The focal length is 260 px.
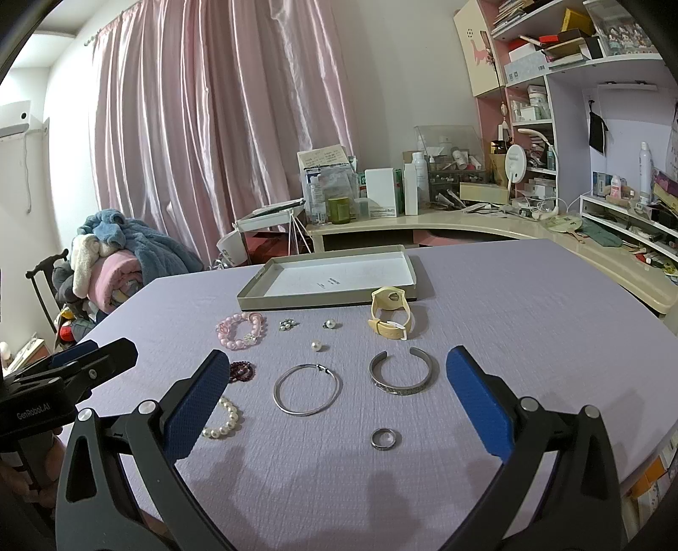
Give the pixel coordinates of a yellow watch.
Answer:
(390, 314)

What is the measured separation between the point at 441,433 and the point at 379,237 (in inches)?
33.40

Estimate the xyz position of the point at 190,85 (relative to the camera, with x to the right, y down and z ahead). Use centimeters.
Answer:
(-74.7, -96.0, 89.9)

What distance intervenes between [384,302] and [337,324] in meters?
0.07

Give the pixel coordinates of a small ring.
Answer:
(384, 438)

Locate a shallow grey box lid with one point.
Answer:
[331, 276]

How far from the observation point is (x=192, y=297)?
51.7 cm

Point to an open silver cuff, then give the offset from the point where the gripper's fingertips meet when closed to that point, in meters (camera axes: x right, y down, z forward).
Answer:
(401, 373), offset (0.065, 0.066, 0.127)

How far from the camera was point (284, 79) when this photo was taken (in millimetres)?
998

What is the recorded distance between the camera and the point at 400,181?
92.6 cm

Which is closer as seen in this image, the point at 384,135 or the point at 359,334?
the point at 359,334

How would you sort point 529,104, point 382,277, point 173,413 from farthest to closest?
point 529,104
point 382,277
point 173,413

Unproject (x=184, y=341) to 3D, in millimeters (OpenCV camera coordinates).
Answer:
(-247, 106, 359)

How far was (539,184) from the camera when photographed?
804mm

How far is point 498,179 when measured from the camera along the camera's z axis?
100.5 cm

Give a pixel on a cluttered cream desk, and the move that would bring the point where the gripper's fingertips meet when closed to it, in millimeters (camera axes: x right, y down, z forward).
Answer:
[466, 221], offset (440, -225, 683)

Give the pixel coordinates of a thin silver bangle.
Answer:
(307, 389)

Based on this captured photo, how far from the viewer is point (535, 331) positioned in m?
0.26

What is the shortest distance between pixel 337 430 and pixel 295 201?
1093mm

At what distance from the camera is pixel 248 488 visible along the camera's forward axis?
5.94 inches

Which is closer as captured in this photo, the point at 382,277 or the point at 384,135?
the point at 382,277

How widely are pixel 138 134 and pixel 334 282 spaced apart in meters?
1.51

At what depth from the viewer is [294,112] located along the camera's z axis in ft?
3.54
